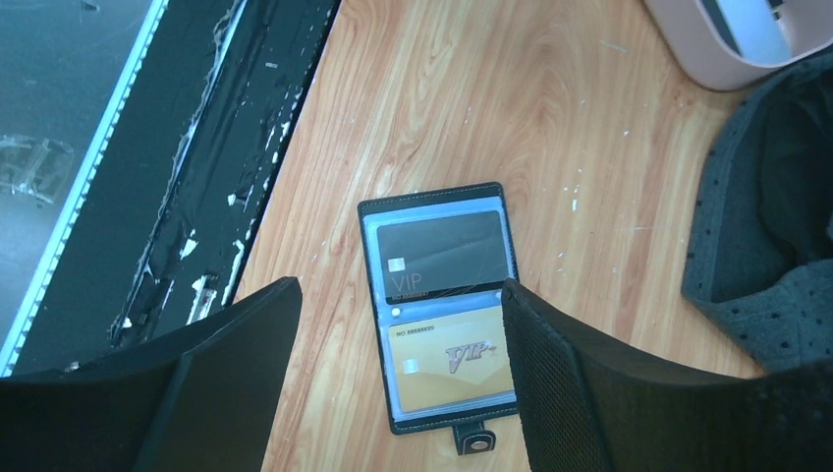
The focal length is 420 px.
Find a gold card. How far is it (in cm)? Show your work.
Position in the image: (446, 348)
Endpoints: (443, 317), (459, 400)
Size in the image = √((459 − 443)² + (400 − 317)²) = 85 px
Real size ≈ 5.3 cm
Depth = focal length × real size / size in the image = 420 × 5.3 / 85 = 26.2 cm
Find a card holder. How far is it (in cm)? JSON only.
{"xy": [441, 263], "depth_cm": 28.7}
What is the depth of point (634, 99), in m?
0.320
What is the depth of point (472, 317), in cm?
27.9
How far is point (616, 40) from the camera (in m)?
0.327
